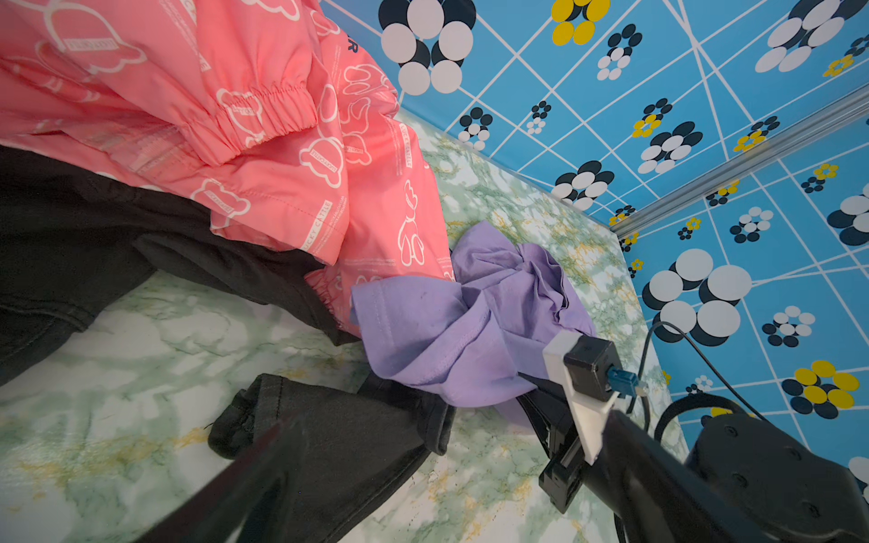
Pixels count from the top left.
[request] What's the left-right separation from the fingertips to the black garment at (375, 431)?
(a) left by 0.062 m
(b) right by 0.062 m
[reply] (a)
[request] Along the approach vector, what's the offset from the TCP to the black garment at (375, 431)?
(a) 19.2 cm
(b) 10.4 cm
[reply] (b)
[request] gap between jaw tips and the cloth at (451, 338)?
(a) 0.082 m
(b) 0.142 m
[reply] (b)
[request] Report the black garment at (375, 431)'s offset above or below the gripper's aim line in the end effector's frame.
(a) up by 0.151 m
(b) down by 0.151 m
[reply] (b)
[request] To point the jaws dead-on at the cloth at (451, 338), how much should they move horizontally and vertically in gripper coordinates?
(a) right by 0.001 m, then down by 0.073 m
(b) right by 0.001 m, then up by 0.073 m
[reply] (a)
